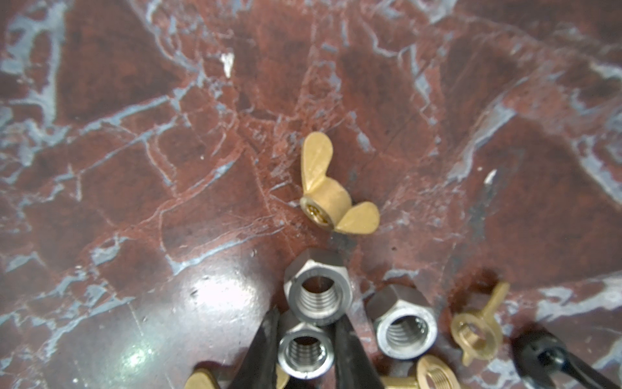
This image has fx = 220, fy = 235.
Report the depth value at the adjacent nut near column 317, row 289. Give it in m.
about 0.093 m
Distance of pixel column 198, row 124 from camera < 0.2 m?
yep
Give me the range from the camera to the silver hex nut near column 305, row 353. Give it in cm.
about 9.2 cm
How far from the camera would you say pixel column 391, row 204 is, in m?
about 0.085 m
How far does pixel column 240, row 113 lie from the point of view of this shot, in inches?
about 3.0 in
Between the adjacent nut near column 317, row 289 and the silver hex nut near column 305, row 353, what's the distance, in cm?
about 2.5 cm
